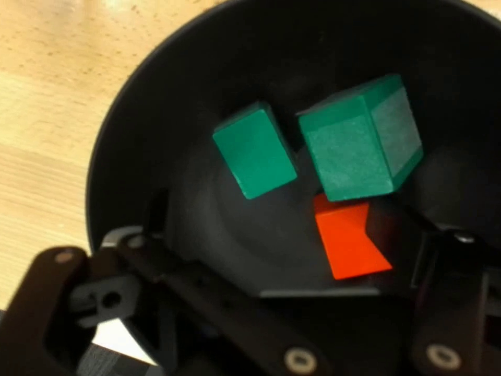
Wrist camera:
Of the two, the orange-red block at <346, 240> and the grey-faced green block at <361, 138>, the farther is the orange-red block.
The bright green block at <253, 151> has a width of 2.8 centimeters.
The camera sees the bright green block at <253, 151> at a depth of 17.4 centimeters.
